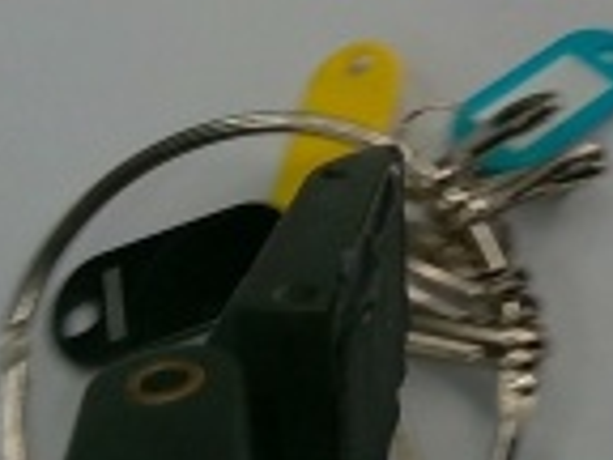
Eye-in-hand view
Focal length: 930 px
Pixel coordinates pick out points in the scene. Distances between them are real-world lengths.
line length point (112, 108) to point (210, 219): 1.6 in
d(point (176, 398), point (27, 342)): 4.6 in
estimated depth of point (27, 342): 7.2 in
